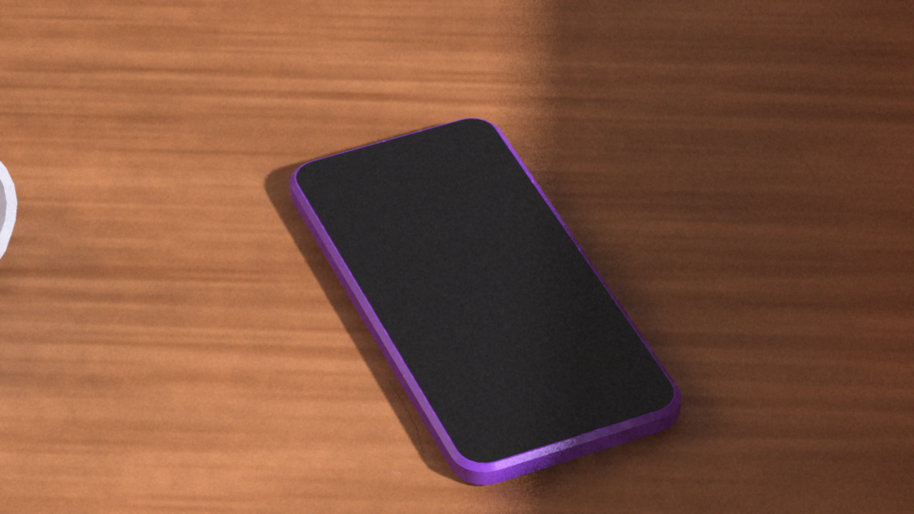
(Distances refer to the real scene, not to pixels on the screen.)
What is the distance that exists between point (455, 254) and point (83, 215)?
115mm

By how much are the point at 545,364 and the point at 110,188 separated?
156 millimetres

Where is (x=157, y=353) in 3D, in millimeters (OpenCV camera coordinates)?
(-85, 28, 861)

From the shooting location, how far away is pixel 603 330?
2.801 ft

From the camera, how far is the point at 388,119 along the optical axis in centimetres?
93.8

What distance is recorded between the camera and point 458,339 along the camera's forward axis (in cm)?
85.2

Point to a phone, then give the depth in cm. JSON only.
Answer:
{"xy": [483, 301], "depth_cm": 86.3}

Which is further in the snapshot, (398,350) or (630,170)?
(630,170)

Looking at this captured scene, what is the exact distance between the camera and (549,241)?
2.894 feet

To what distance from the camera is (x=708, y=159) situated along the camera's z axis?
92.2 cm

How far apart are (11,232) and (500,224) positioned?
14.2 cm

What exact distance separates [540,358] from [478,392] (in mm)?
22

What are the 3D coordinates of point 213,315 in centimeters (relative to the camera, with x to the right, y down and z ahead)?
(-7.0, 1.7, 87.2)

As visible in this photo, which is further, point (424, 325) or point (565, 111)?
point (565, 111)

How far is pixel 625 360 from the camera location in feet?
2.77

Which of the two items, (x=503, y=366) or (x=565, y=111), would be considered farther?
(x=565, y=111)

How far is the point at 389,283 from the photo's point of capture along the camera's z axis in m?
0.87

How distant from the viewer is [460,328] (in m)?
0.85
